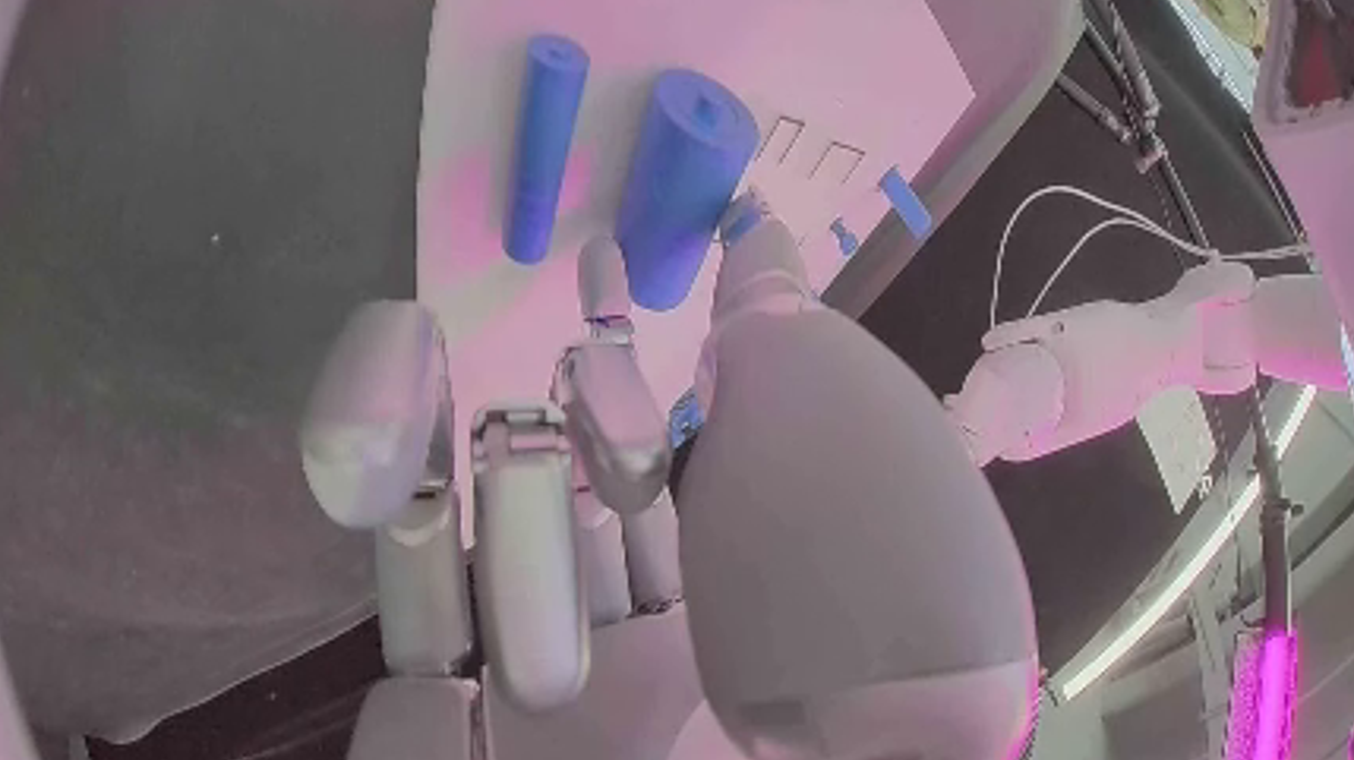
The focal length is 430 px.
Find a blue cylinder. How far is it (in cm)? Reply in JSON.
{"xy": [557, 67], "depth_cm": 7.7}
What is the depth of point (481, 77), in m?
0.079
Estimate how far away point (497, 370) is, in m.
0.164
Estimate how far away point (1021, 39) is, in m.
0.264
